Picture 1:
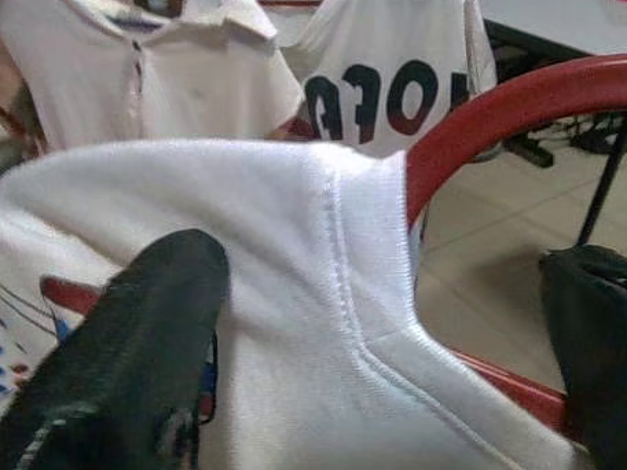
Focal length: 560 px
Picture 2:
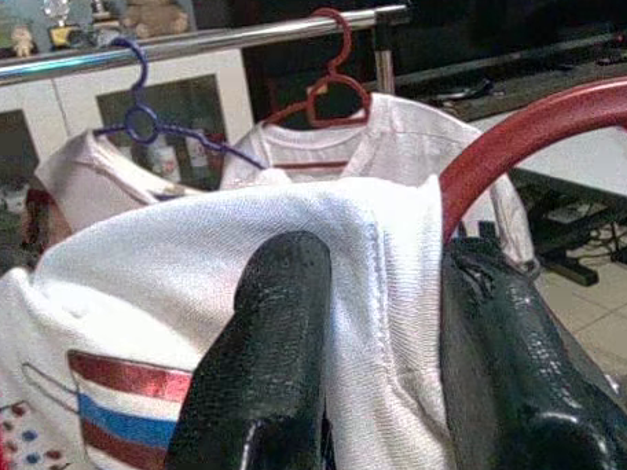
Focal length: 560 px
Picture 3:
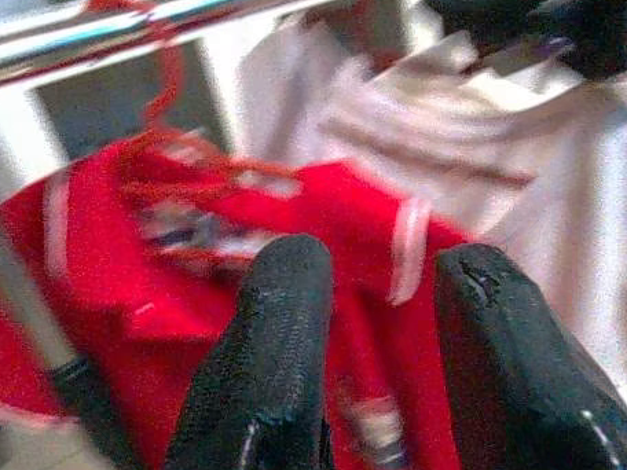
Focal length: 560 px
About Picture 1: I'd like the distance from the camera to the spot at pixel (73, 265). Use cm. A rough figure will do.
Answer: 13cm
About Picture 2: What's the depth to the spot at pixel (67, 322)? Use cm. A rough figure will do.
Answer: 13cm
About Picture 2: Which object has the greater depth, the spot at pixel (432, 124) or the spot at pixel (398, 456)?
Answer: the spot at pixel (432, 124)
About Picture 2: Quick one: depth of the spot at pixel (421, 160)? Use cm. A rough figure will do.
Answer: 65cm
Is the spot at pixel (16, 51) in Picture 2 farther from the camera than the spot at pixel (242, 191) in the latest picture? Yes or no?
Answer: yes
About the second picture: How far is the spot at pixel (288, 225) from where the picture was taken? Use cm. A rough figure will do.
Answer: 10cm
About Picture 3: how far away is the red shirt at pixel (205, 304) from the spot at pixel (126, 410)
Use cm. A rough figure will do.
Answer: 9cm
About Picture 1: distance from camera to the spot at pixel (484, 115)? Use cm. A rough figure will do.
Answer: 9cm
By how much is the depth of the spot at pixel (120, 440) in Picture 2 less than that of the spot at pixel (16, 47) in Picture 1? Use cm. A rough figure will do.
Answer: 47cm
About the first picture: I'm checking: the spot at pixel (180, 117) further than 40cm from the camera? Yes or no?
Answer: yes
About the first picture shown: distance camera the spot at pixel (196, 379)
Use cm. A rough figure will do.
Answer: 9cm
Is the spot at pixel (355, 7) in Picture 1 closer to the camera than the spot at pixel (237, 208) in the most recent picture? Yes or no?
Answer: no
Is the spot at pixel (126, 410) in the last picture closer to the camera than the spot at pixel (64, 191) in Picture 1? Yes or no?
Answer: no
